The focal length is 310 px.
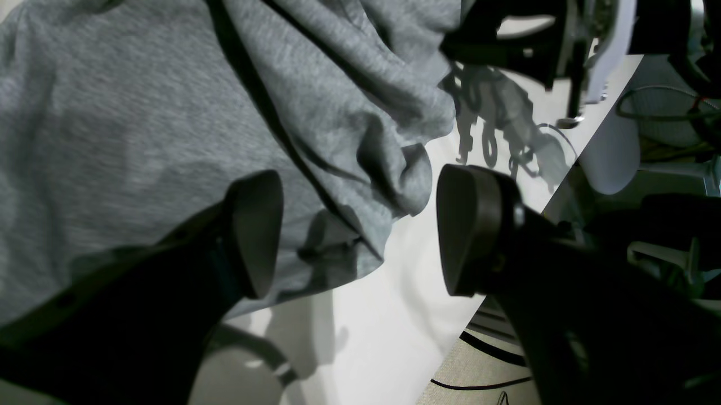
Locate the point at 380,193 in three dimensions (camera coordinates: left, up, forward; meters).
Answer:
(-0.010, 0.009, 0.222)

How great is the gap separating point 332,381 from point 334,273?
0.074 metres

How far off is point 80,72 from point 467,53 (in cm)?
22.9

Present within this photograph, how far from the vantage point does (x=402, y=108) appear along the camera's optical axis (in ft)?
0.704

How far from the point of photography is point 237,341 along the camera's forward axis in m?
0.176

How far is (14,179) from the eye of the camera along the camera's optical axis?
0.425 feet

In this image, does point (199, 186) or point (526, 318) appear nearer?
point (526, 318)

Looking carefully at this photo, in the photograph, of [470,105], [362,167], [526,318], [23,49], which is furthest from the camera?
[470,105]

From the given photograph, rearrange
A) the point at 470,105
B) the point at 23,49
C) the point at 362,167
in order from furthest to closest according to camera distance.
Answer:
1. the point at 470,105
2. the point at 362,167
3. the point at 23,49

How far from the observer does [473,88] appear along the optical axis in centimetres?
29.8

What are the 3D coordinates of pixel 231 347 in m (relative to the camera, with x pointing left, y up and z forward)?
(0.077, -0.081, 0.174)

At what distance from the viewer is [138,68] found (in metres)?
0.156

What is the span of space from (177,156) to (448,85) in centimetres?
22.8

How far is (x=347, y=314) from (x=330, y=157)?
0.361ft

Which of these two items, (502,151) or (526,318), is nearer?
(526,318)

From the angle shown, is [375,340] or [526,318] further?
[375,340]

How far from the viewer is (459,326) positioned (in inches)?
11.06

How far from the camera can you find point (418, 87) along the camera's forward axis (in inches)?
8.17

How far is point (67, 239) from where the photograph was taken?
141 millimetres

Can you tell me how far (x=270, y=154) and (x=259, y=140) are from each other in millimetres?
10

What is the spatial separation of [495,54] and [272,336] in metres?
0.238

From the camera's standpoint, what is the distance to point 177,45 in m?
0.165

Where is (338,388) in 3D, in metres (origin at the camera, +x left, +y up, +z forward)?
(0.019, -0.126, 0.209)
